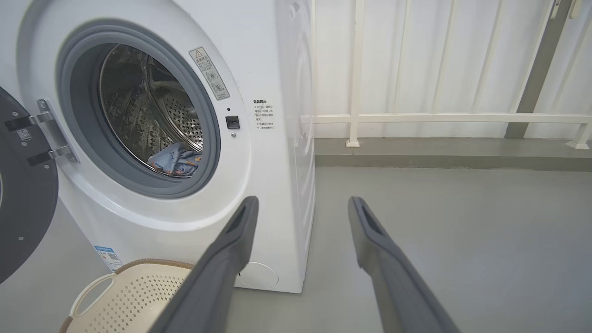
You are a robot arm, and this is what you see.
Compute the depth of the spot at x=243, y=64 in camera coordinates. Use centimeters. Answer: Close to 30.4 centimeters.
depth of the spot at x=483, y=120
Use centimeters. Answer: That's 104.0 centimeters.
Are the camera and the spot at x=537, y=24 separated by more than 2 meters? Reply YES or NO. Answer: NO
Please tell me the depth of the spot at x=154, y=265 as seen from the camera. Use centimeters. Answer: 52.1 centimeters.
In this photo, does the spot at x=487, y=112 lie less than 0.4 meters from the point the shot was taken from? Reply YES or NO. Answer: NO
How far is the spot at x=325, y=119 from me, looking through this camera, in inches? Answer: It's 44.0 inches away.
